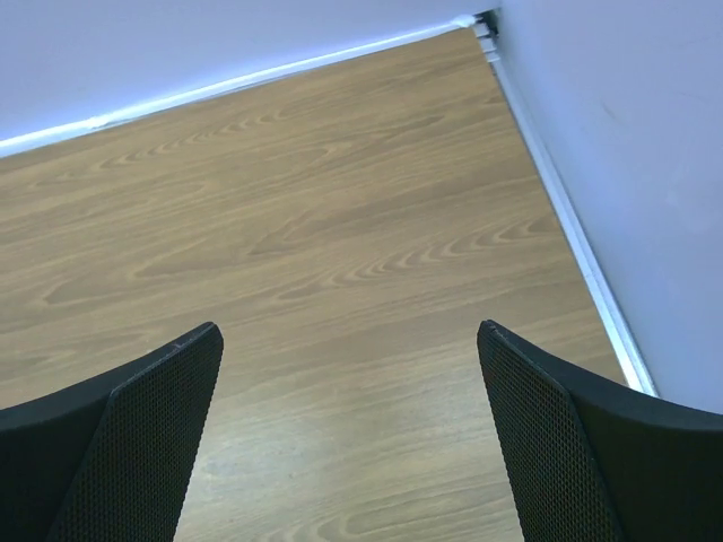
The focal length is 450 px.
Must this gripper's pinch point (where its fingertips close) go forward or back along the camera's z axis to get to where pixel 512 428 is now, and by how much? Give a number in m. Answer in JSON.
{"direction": "back", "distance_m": 0.033}

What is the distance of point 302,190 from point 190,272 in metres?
0.150

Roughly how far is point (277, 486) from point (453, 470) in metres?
0.147

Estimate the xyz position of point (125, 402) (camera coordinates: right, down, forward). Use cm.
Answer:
(-4.9, 2.7, 9.1)

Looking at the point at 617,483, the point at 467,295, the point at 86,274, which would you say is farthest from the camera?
the point at 86,274

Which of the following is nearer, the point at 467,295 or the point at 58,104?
the point at 467,295

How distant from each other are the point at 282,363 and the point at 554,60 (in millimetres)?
414

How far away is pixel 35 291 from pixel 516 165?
54.8 cm

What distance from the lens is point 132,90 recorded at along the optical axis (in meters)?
0.578

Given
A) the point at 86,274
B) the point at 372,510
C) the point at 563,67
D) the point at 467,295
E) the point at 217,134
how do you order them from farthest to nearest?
1. the point at 217,134
2. the point at 86,274
3. the point at 563,67
4. the point at 467,295
5. the point at 372,510

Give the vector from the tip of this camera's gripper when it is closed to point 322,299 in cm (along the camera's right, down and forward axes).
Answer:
(-3.5, 0.6, 28.5)

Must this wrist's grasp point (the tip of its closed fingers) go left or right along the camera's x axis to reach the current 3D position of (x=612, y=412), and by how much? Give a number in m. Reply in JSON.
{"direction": "right", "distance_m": 0.047}

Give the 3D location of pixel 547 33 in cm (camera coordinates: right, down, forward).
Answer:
(19.1, -25.2, 46.0)

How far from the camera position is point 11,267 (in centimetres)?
51.6

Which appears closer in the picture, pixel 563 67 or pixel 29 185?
pixel 563 67

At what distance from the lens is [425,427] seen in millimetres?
371

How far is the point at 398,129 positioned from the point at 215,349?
1.365 ft

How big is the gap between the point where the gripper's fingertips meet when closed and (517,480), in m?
0.067

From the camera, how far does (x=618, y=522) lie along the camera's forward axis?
0.227 feet

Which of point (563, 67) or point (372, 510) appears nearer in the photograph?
point (372, 510)

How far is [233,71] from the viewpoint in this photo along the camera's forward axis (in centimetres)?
57.8

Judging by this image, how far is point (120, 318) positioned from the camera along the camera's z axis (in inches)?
18.23

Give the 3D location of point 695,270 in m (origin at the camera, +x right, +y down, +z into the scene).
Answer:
(0.239, -0.002, 0.317)

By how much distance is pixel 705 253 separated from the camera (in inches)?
11.92

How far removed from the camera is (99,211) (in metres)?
0.529

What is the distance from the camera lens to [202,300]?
0.456 m

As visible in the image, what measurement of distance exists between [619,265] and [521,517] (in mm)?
360
